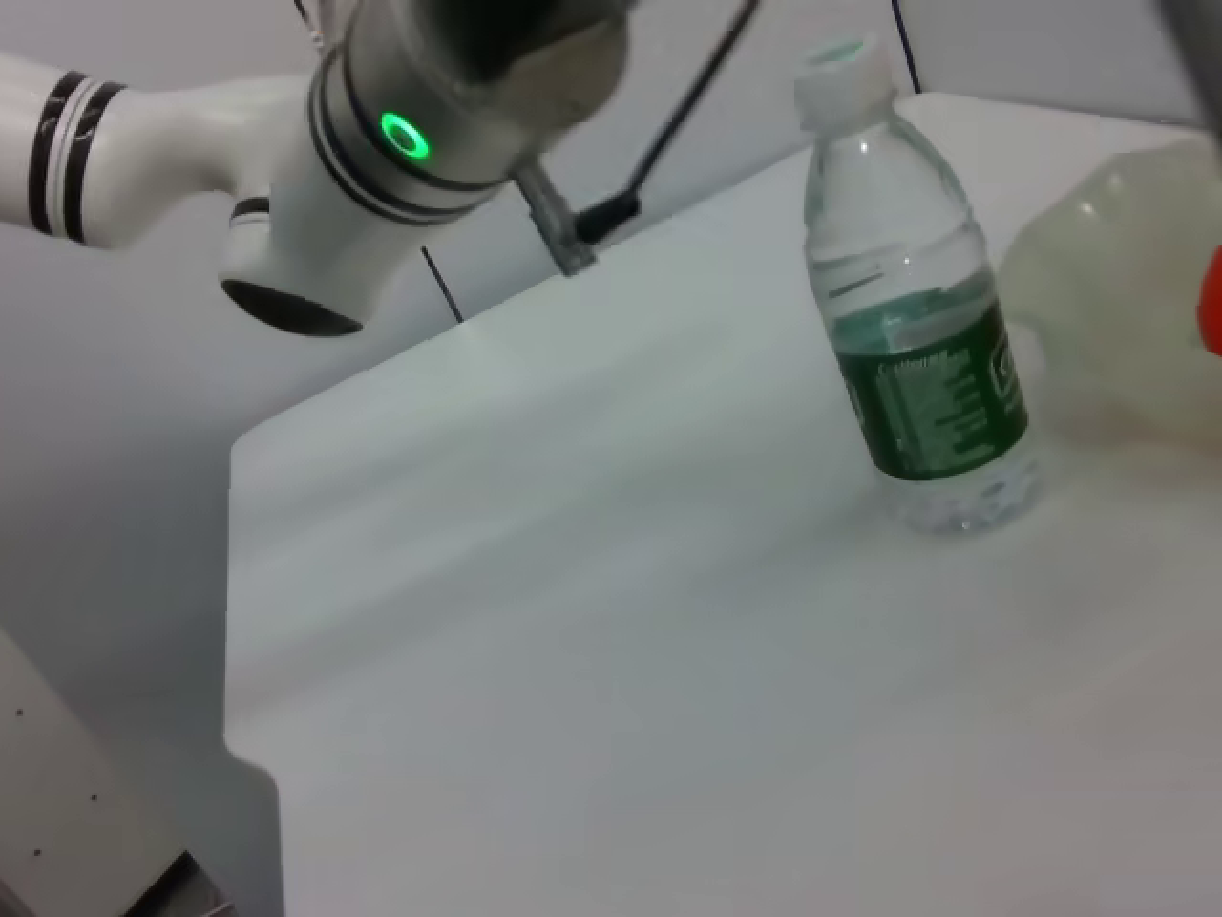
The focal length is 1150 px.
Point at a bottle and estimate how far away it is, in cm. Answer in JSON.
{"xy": [898, 258], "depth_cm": 38.6}
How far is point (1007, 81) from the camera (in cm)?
81.0
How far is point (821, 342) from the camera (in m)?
0.615
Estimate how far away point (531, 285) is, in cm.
90.2
